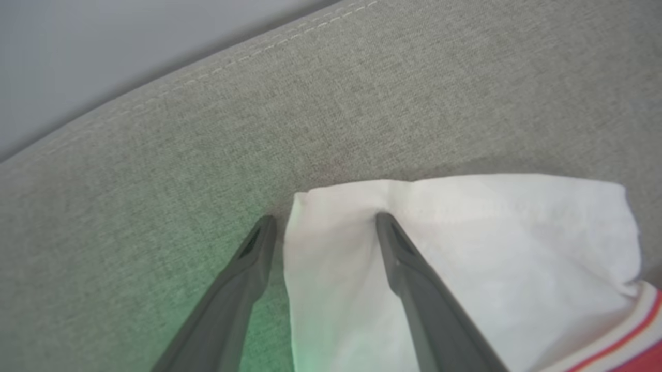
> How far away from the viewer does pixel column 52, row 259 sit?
Approx. 0.100 metres.
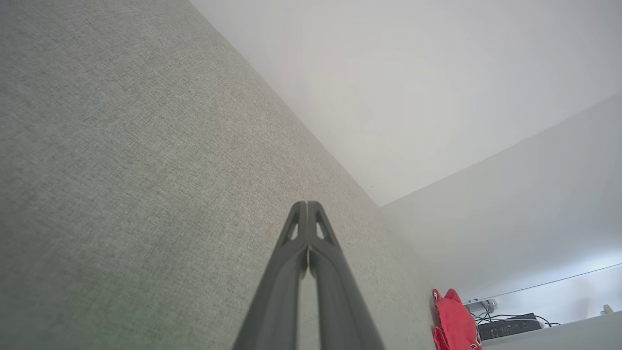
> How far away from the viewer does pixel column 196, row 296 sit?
Approx. 0.153 metres.
